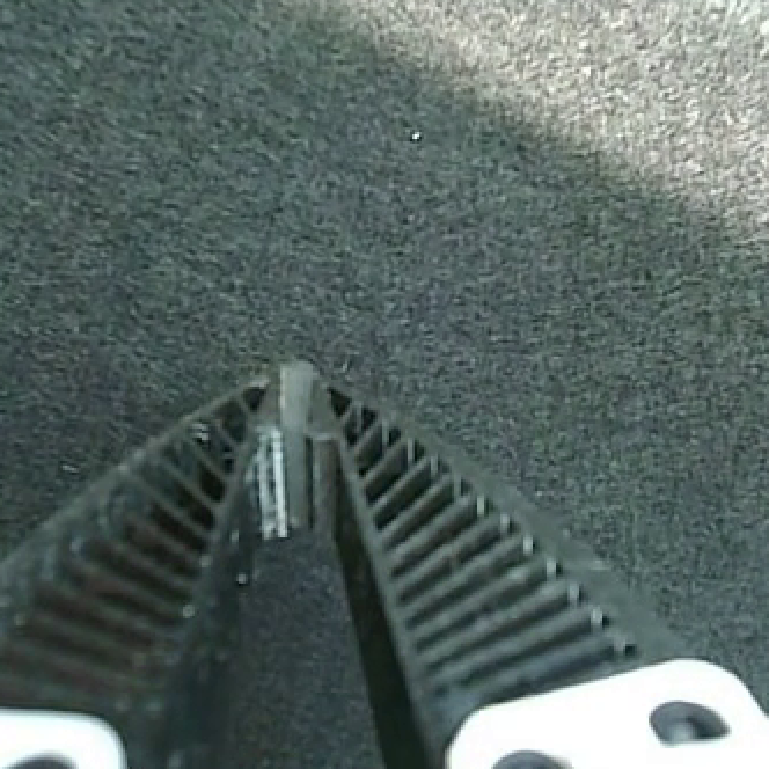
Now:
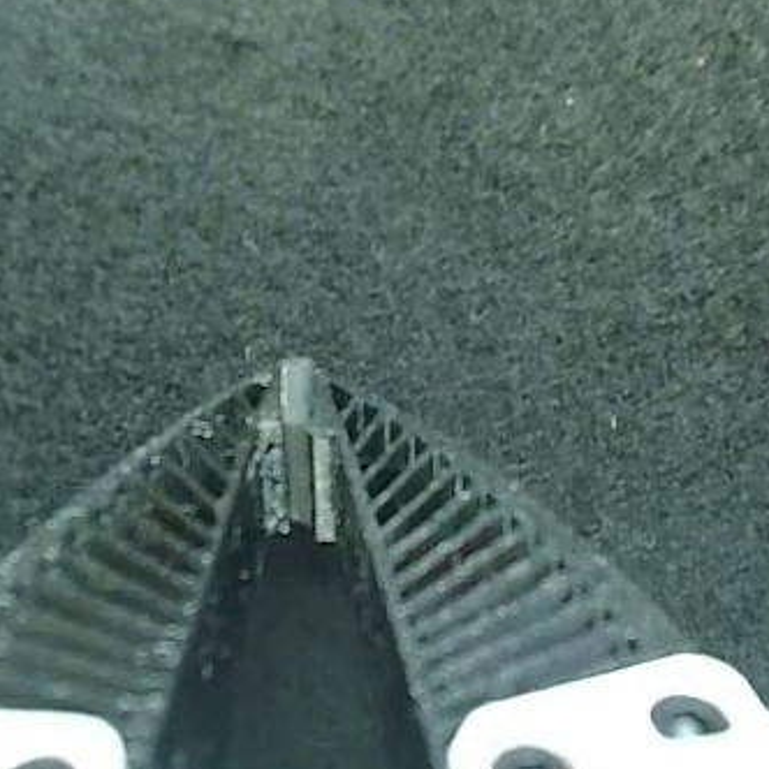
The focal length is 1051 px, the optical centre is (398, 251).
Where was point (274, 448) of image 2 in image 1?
moved
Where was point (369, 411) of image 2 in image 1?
on the gripper
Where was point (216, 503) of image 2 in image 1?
on the gripper
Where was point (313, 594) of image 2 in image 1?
hidden
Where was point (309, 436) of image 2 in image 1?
moved
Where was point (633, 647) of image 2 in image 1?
on the gripper
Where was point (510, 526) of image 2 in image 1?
on the gripper
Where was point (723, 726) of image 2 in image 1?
on the gripper
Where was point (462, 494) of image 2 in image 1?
on the gripper
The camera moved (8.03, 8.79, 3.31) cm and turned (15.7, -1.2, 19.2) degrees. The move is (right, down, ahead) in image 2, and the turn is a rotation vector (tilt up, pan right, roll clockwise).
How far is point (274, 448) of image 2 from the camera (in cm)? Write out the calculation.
Same point in image 1: it moved, so can't triangulate
Depth ≈ 12.0 cm
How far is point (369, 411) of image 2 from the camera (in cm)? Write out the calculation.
Same point in image 1: it moves with the camera, so can't triangulate
Depth ≈ 12.1 cm
